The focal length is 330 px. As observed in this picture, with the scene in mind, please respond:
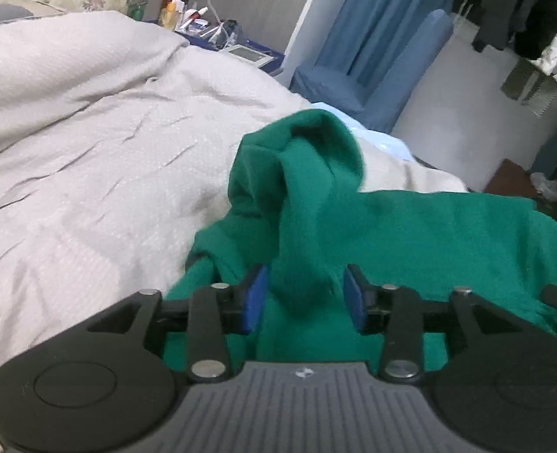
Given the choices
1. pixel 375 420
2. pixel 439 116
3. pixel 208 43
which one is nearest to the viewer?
pixel 375 420

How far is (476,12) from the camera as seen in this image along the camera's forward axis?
1.12 metres

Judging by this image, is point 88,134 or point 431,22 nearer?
point 88,134

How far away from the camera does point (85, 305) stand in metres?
0.18

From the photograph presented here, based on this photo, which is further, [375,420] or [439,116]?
[439,116]

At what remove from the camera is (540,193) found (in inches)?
55.44

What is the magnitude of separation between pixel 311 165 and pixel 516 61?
2.05m

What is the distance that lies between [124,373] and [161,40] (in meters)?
0.49

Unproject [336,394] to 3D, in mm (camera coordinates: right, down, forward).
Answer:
(10, 32, 56)

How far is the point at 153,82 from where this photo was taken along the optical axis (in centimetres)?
39.9

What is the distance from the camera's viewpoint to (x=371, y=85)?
1686 millimetres

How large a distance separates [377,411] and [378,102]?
1.30m

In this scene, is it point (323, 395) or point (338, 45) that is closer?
point (323, 395)

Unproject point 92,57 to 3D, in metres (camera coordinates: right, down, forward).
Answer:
(-0.233, -0.196, 0.315)

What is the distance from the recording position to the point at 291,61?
1.17 metres

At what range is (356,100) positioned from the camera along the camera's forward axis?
126.9cm

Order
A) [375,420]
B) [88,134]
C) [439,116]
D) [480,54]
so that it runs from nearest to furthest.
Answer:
1. [375,420]
2. [88,134]
3. [480,54]
4. [439,116]

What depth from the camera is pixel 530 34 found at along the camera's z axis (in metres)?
0.75

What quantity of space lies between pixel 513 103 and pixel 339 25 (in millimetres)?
1222

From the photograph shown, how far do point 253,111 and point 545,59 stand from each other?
1.40 m

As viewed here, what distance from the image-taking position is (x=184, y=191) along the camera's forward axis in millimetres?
310

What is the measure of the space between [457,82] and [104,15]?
1.97 meters

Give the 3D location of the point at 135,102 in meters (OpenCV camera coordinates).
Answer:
(-0.185, -0.152, 0.368)
